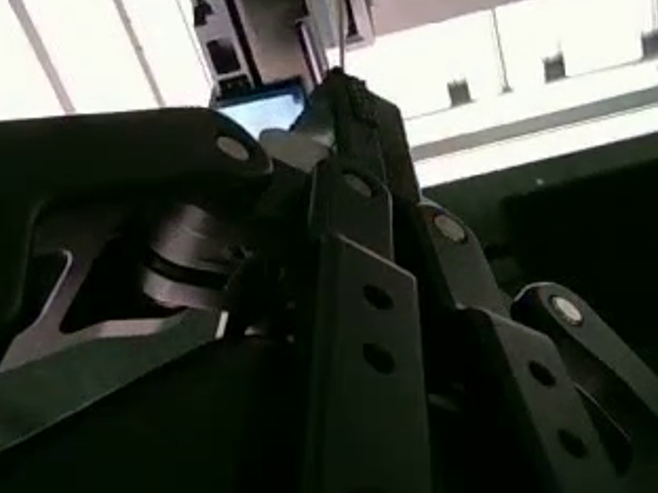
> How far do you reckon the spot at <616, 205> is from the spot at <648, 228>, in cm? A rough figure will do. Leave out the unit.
7
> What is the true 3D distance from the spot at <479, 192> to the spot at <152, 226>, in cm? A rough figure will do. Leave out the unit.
130
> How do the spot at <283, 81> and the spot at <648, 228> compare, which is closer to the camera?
spot at <283, 81>
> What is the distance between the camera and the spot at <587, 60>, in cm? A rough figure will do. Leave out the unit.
34
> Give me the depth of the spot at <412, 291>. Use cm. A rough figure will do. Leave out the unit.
10
